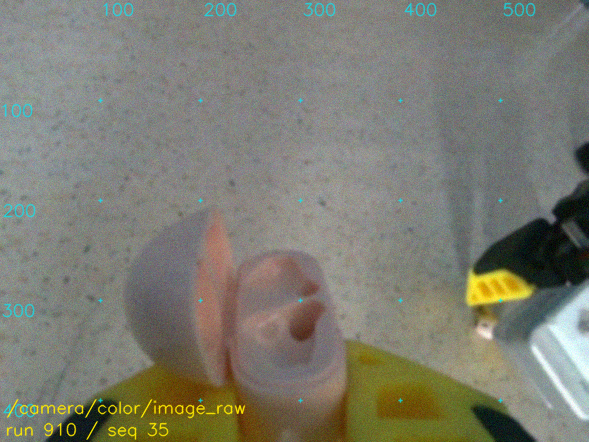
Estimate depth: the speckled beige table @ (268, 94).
0.310 m

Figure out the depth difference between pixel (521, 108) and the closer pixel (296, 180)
0.165 m

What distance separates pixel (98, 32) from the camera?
0.278 m

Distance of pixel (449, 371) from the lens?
0.252 m

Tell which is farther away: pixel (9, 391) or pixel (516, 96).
Pixel (516, 96)

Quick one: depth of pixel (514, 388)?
0.264 m

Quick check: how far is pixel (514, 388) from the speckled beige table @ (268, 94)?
0.273 m

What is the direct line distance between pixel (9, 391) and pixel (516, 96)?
0.524 m

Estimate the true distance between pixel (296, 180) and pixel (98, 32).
0.178 m

